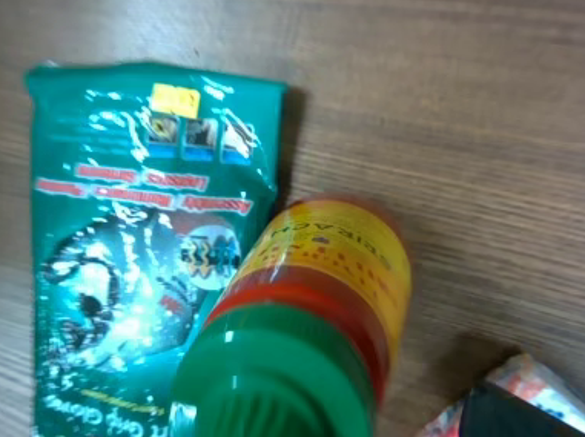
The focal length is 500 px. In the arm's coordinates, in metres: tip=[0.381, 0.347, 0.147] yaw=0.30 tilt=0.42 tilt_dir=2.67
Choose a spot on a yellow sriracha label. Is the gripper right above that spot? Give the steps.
Yellow sriracha label: pixel (326, 236)
Spot straight below the gripper: (243, 367)
Gap right in the image ≈ 0.011 m
Gap up in the image ≈ 0.022 m
Image right, in the arm's axes = (cos(yaw), sin(yaw)) = (cos(0.30), sin(0.30)) = (0.955, 0.296)
Image up, in the arm's axes = (-sin(yaw), cos(yaw)) = (-0.296, 0.955)
Move = gap right × image right + gap up × image up = 0.011 × (0.955, 0.296) + 0.022 × (-0.296, 0.955) = (0.004, 0.024) m
New position = tip + move = (0.381, 0.347) + (0.004, 0.024) = (0.385, 0.371) m
Distance to move = √(0.004² + 0.024²) = 0.024 m
Lined up (within 0.02 m)? 0.024 ≥ 0.02, so no
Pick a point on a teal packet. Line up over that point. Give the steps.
Teal packet: pixel (155, 132)
Spot straight below the gripper: (243, 367)
Gap right in the image ≈ -0.075 m
Gap up in the image ≈ 0.057 m
Image right, in the arm's axes = (cos(yaw), sin(yaw)) = (cos(0.30), sin(0.30)) = (0.955, 0.296)
Image up, in the arm's axes = (-sin(yaw), cos(yaw)) = (-0.296, 0.955)
Move = gap right × image right + gap up × image up = -0.075 × (0.955, 0.296) + 0.057 × (-0.296, 0.955) = (-0.088, 0.032) m
New position = tip + move = (0.381, 0.347) + (-0.088, 0.032) = (0.293, 0.379) m
Distance to move = √((-0.088)² + 0.032²) = 0.094 m
Lined up before the move (within 0.02 m)? 0.094 ≥ 0.02, so no
